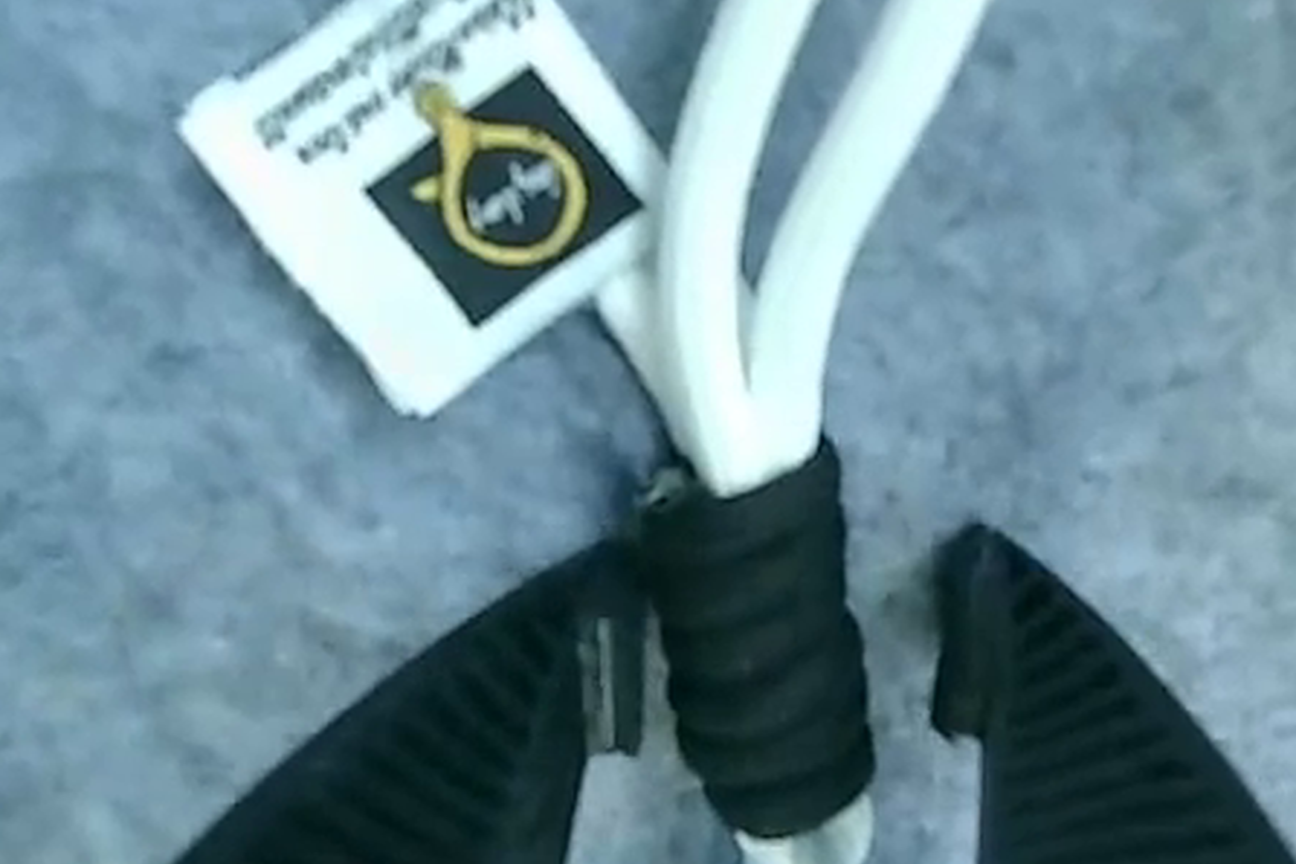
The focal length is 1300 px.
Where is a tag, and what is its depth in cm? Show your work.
Pixel: (445, 166)
Edge pixels: (333, 14), (550, 322)
Apparent size = √((550 − 333)² + (322 − 14)²) = 377 px
Real size ≈ 3.3 cm
Depth = focal length × real size ÷ apparent size = 1300 × 3.3 ÷ 377 = 11.4 cm
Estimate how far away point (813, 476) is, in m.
0.124
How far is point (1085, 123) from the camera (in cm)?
13.7
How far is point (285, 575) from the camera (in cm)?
13.2
